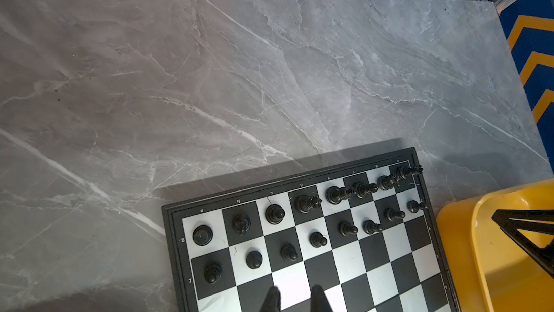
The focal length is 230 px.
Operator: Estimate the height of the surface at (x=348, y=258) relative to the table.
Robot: Its height is 21 mm.
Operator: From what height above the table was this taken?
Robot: The camera is at 263 mm.
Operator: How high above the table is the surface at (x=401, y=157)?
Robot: It's 21 mm up.
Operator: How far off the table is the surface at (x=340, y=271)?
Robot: It's 21 mm up.
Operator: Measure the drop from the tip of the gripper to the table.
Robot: The tips are 166 mm up.
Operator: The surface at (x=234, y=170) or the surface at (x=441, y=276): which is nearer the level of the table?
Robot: It's the surface at (x=234, y=170).
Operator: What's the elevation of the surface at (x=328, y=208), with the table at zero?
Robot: It's 21 mm up.
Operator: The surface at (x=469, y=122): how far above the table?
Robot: It's 0 mm up.
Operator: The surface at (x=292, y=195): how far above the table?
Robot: It's 21 mm up.
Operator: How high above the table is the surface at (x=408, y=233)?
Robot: Its height is 21 mm.
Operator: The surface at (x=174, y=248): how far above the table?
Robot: Its height is 22 mm.
